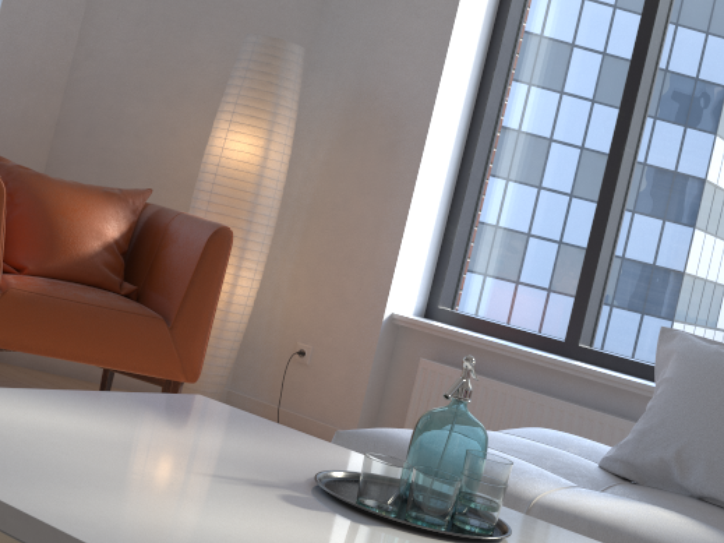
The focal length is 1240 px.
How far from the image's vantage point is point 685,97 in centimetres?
499

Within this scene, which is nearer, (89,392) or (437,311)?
(89,392)

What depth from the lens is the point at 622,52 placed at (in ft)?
16.8

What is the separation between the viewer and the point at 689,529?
2.72 meters

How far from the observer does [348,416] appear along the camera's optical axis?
16.6ft

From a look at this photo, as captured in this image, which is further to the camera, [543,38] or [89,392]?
[543,38]

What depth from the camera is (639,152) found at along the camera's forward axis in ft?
16.6

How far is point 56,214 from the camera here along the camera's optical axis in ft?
13.7

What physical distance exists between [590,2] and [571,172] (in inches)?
28.5

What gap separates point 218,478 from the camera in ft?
6.37

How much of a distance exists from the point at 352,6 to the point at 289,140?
0.76 m

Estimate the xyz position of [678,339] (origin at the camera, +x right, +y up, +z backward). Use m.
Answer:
(0.86, -0.18, -3.49)

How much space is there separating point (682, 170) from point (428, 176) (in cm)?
99

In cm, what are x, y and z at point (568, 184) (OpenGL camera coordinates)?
(85, 36, -520)

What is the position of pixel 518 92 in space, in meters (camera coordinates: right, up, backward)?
(0.67, 0.77, -5.34)

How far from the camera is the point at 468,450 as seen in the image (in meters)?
2.08

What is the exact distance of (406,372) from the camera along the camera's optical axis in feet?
16.8

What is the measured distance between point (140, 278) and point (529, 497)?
209cm

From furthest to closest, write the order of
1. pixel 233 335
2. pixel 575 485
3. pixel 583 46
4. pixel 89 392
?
pixel 583 46 → pixel 233 335 → pixel 575 485 → pixel 89 392

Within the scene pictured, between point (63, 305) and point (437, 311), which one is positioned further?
point (437, 311)

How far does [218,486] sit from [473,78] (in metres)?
3.61

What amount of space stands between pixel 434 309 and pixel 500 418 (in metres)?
0.68

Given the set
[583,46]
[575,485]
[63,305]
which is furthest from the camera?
[583,46]
